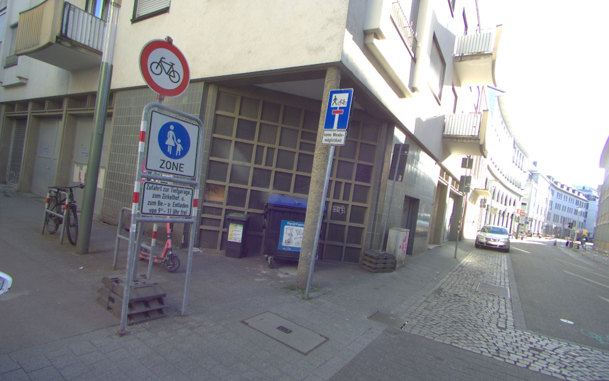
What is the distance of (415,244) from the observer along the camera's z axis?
1108cm

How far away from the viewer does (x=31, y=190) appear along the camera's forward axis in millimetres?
13149

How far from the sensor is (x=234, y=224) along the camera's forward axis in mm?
6708

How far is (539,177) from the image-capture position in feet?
253

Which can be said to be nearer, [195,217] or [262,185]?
[195,217]

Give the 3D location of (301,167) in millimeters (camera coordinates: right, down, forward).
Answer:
(-104, -733, 7513)

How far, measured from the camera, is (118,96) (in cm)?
892

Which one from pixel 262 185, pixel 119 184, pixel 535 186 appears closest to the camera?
pixel 262 185

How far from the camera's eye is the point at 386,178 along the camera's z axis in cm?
792

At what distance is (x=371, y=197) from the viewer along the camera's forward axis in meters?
7.87

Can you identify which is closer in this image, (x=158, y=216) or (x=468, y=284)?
(x=158, y=216)

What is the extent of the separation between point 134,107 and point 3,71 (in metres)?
11.2

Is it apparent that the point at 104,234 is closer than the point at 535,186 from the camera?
Yes

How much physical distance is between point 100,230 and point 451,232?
2027cm

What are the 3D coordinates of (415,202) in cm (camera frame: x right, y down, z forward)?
(389, 10, 1108)

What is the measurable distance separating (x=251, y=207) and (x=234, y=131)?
171cm

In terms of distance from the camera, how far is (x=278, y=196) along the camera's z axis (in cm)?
647

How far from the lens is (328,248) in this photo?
305 inches

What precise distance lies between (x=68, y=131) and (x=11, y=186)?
22.2ft

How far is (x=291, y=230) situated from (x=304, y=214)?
1.35 ft

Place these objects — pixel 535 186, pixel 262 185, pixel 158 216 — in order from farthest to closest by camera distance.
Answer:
pixel 535 186, pixel 262 185, pixel 158 216

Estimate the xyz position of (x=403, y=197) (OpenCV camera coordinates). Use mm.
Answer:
(2854, -38, 9183)

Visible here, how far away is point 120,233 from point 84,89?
535 cm
